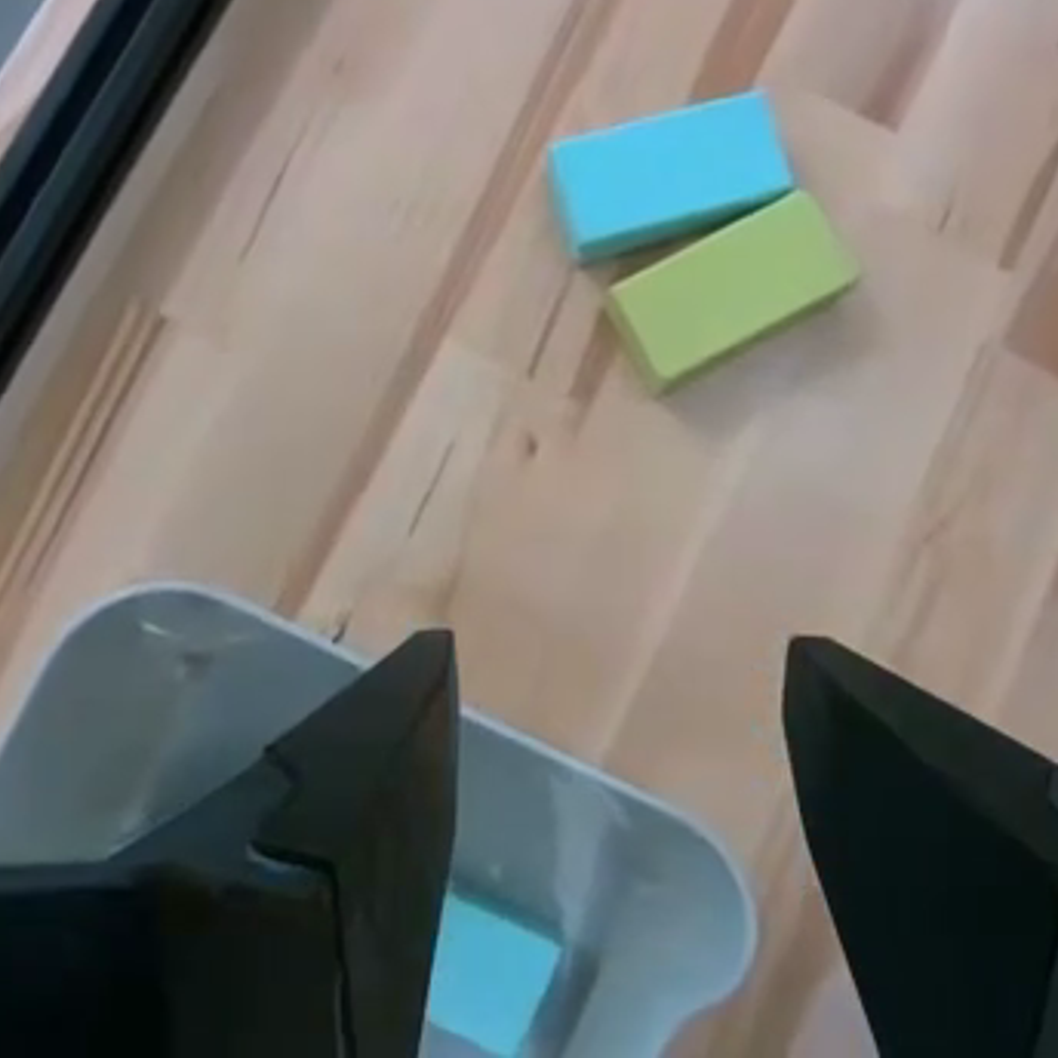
### The small cyan-blue block near column 659, row 176 width? Answer in millimetres. A rough figure will do. Don't use digits.
Thirty-two millimetres.

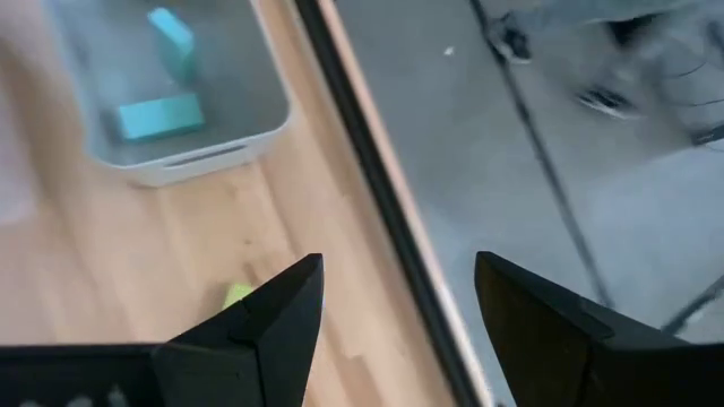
### The blue block near column 160, row 118 width? Answer in millimetres. A rough figure will do. Don't use digits.
Thirty-one millimetres.

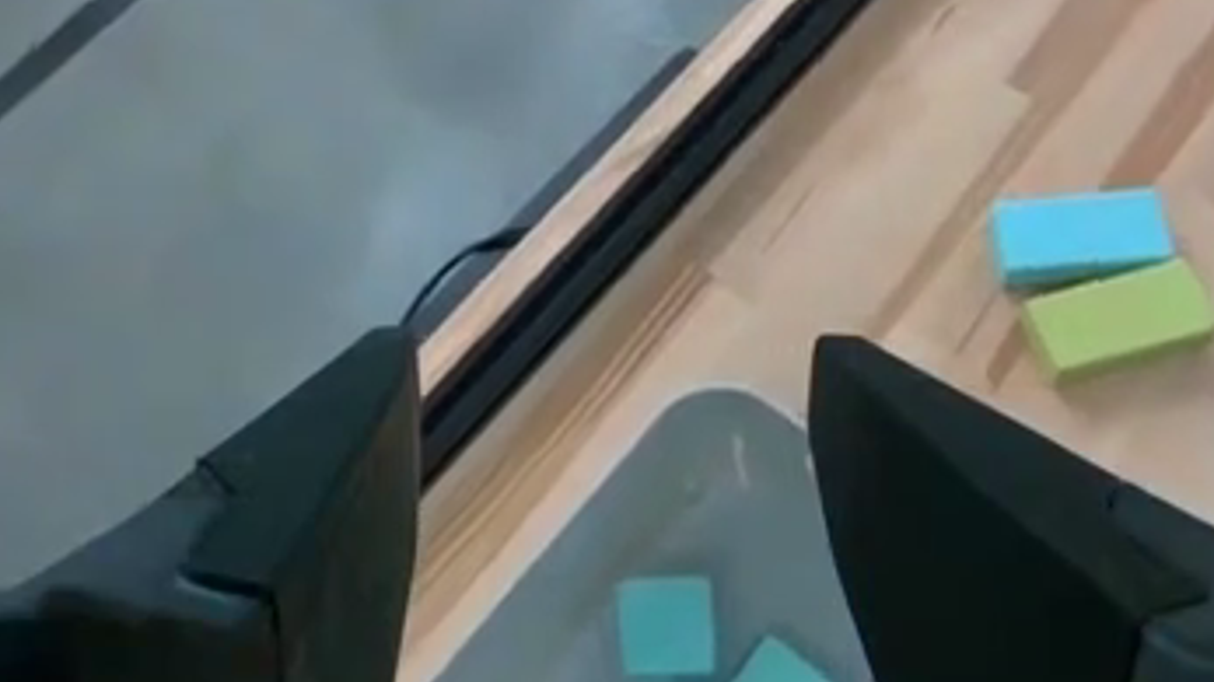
### The cube near column 666, row 624 width? Answer in millimetres. A rough figure will do. Don't use digits.
Twenty-nine millimetres.

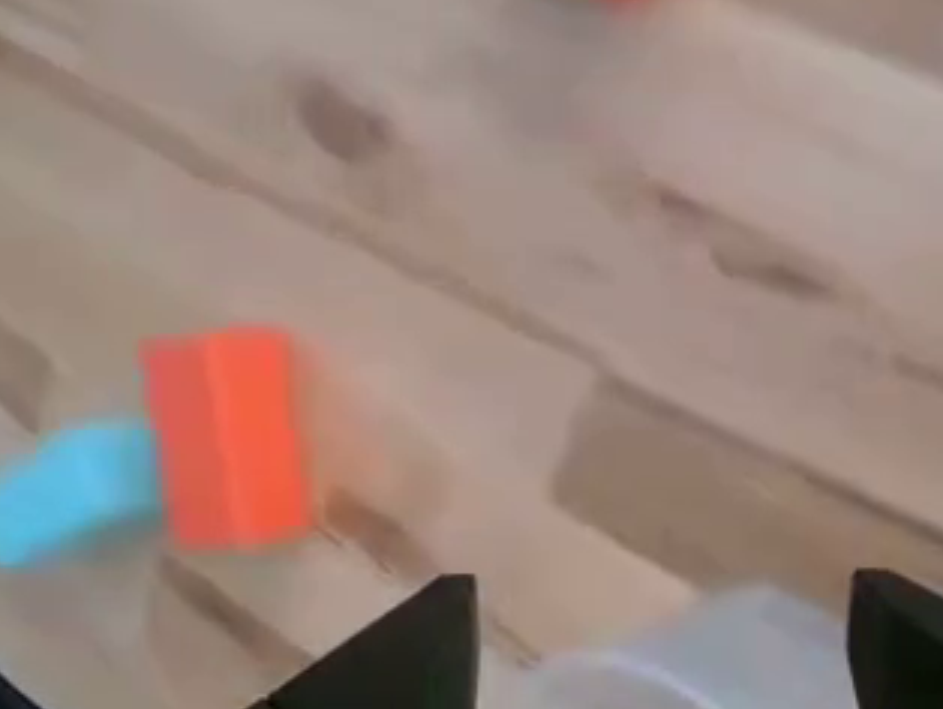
### The orange block near column 220, row 395 width? Answer in millimetres. A rough figure will do. Don't use digits.
Thirty-nine millimetres.

